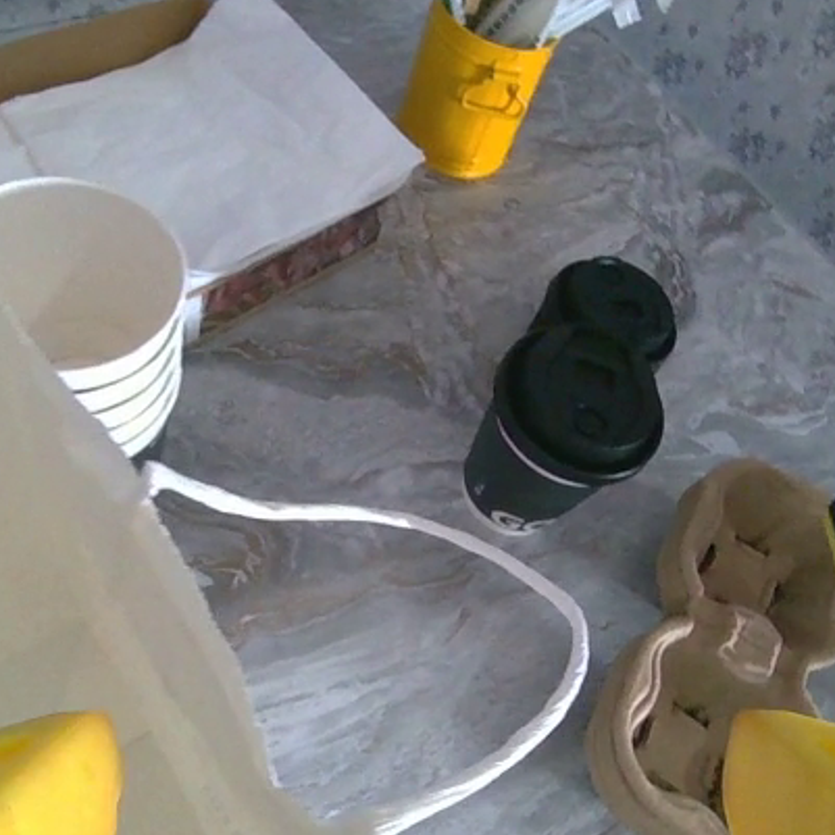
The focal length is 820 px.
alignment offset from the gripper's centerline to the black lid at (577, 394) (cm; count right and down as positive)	[7.6, 7.3]
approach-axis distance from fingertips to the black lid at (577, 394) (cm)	30.1
